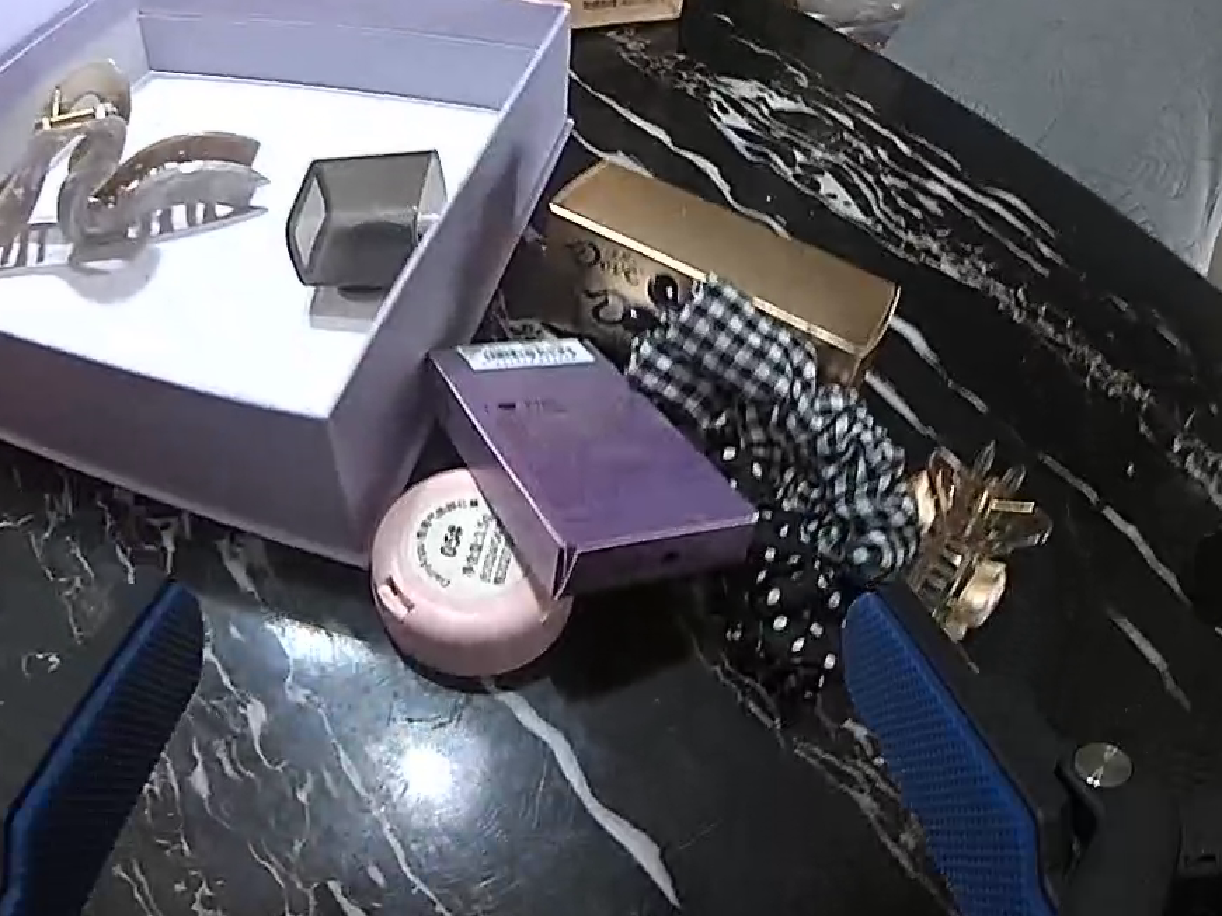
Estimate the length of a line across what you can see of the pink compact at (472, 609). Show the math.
True size ≈ 5.0 cm
Endpoints: (393, 503), (517, 670)
Apparent size = √((517 - 393)² + (670 - 503)²) = 208 px
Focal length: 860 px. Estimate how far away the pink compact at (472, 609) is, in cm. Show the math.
Distance from the camera = focal length × true size / apparent size = 860 × 5.0 / 208 = 20.7 cm
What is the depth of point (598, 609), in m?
0.211
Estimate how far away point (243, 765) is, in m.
0.179
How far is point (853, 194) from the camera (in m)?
0.338
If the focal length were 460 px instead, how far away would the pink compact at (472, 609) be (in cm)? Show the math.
Distance from the camera = focal length × true size / apparent size = 460 × 5.0 / 208 = 11.1 cm
